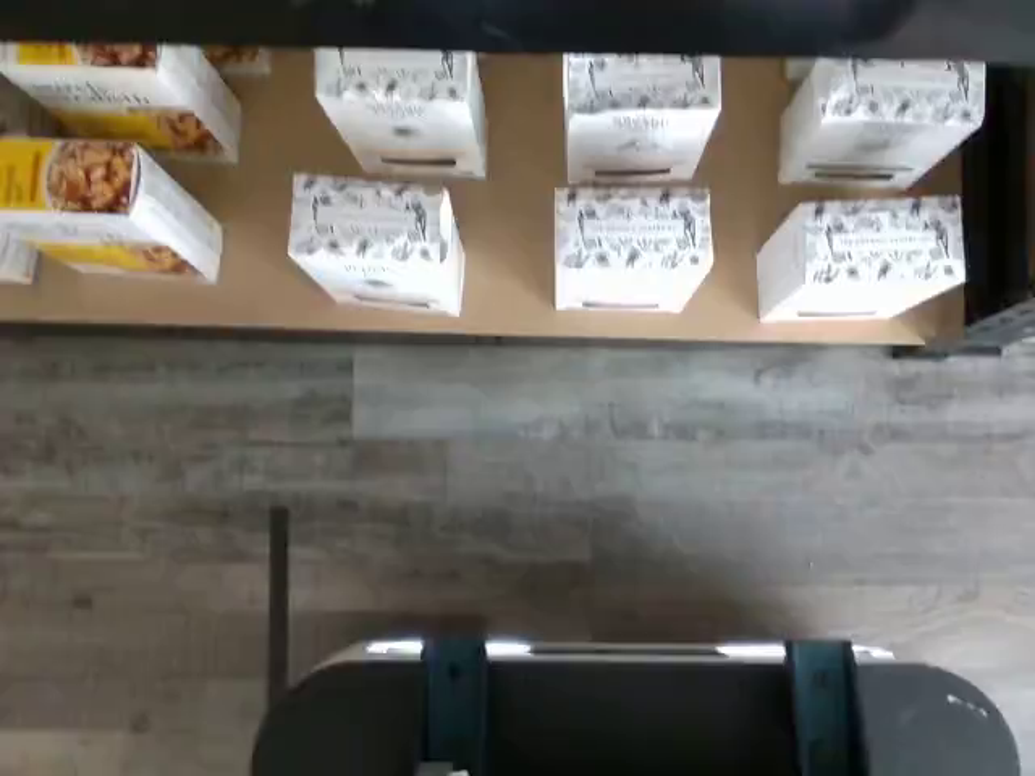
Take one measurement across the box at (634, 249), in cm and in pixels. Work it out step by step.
Real size ≈ 12.2 cm
Endpoints: (555, 249), (712, 249)
Size in pixels = 712 − 555 = 157 px
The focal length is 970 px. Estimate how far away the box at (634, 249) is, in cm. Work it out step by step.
Depth = focal length × real size ÷ size in pixels = 970 × 12.2 ÷ 157 = 75.4 cm
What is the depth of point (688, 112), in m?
0.79
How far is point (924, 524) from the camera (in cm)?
98.9
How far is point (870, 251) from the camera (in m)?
0.76
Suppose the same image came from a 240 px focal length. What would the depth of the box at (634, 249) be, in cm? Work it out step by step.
Depth = focal length × real size ÷ size in pixels = 240 × 12.2 ÷ 157 = 18.6 cm
